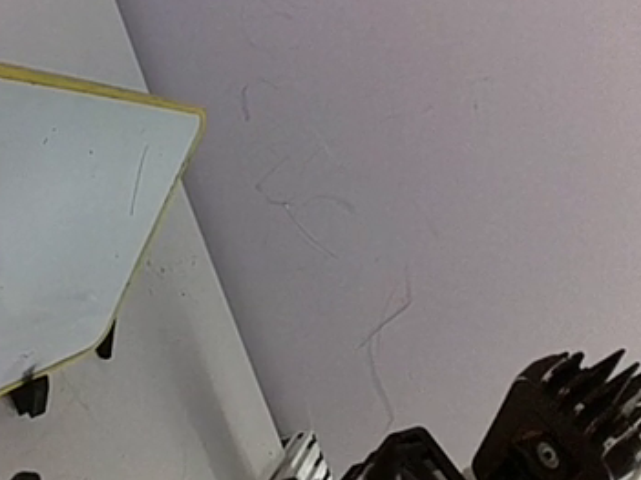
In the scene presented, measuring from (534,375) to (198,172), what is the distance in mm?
736

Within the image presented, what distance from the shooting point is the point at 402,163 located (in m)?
0.77

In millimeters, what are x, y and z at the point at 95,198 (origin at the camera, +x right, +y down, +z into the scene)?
(-131, -24, 346)

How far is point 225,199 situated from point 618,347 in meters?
0.55

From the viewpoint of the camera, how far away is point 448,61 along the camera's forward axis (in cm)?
74.4

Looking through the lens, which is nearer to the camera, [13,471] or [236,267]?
[13,471]

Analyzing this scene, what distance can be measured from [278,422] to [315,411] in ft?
0.18

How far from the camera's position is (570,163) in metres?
0.72

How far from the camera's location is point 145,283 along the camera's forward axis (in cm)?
61.9

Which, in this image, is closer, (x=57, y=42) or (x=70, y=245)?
(x=70, y=245)

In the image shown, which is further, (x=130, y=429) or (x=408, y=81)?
(x=408, y=81)

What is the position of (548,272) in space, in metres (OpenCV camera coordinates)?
(0.285, 0.044, 0.742)

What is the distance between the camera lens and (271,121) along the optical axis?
80.0cm

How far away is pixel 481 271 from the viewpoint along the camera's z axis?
0.76 meters

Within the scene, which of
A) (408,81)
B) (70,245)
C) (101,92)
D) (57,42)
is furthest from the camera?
(408,81)

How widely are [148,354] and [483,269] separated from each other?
1.363 ft

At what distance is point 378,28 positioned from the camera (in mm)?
759

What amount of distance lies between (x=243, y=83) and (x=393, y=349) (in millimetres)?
401

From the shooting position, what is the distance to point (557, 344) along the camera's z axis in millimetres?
745

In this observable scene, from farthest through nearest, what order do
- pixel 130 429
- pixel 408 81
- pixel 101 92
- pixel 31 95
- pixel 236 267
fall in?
pixel 236 267 > pixel 408 81 > pixel 130 429 > pixel 101 92 > pixel 31 95

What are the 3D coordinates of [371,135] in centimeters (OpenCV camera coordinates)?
(6.5, -13.0, 77.5)

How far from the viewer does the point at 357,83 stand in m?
0.77

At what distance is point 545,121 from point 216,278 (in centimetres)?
45.8
